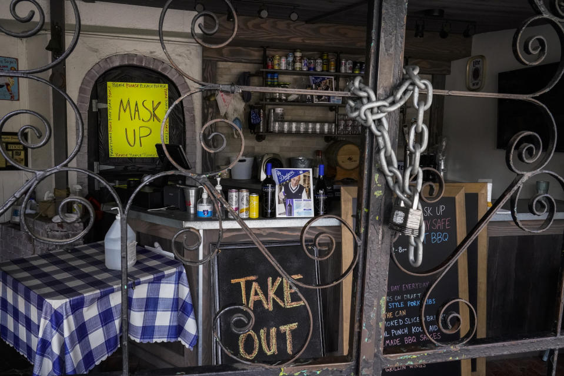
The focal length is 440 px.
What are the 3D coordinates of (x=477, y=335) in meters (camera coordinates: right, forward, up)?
(1.07, 2.41, -0.80)

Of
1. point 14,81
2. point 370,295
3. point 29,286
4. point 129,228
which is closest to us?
point 370,295

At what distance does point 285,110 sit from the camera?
5547mm

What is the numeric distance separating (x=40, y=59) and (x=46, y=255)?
9.80 ft

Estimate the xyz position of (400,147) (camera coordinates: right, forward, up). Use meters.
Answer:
(1.70, 6.32, 0.57)

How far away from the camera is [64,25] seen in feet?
14.6

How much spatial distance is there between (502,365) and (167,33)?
440 centimetres

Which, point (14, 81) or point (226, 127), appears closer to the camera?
point (14, 81)

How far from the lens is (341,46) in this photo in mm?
5277

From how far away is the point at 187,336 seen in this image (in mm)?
2371

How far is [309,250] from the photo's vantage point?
2.47 m

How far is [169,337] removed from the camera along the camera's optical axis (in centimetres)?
232

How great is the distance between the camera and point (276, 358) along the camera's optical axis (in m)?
2.38

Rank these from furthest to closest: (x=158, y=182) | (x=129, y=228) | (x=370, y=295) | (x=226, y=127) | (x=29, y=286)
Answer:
(x=226, y=127), (x=158, y=182), (x=129, y=228), (x=29, y=286), (x=370, y=295)

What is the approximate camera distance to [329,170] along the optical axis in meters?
5.57

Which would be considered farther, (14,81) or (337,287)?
(14,81)

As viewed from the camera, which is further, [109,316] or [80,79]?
[80,79]

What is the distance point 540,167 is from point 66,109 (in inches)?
186

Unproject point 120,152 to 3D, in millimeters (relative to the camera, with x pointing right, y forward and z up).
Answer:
(-1827, 4996, 400)

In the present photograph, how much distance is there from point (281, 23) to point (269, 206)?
3201 mm

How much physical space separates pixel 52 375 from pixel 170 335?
692 mm

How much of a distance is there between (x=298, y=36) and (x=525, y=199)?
2.99 metres

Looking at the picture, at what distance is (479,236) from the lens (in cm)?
246
